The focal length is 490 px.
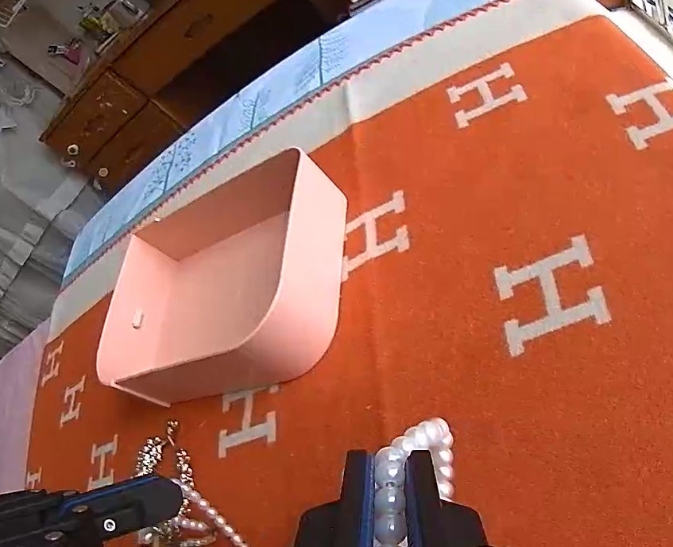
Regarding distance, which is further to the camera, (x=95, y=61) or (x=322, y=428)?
(x=95, y=61)

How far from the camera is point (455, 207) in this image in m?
0.252

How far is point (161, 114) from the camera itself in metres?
1.251

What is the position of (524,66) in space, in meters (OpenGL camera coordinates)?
(0.115, 0.137, -0.277)

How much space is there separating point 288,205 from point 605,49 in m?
0.233

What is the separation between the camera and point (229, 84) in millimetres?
1445

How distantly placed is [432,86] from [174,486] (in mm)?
290

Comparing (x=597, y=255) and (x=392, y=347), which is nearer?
(x=597, y=255)

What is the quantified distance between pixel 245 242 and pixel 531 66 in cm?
22.9

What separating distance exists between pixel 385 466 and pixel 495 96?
24.2cm

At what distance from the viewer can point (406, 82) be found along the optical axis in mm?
338

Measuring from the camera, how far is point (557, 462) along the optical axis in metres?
0.160

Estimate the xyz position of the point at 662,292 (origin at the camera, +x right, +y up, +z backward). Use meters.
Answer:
(0.130, -0.003, -0.165)

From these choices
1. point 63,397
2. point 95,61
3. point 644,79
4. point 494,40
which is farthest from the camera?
point 95,61

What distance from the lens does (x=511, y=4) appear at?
321mm

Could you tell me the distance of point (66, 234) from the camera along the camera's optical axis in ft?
4.623

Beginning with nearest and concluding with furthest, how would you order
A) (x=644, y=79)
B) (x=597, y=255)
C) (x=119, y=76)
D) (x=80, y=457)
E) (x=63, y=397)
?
(x=597, y=255) < (x=644, y=79) < (x=80, y=457) < (x=63, y=397) < (x=119, y=76)

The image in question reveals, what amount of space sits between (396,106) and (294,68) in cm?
19.1

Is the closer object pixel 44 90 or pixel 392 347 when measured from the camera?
pixel 392 347

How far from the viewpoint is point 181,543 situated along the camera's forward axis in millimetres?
250

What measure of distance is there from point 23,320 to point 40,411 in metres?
1.496

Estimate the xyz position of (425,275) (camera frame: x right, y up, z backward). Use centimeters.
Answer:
(4.4, -0.1, -24.1)

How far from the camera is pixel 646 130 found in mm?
204
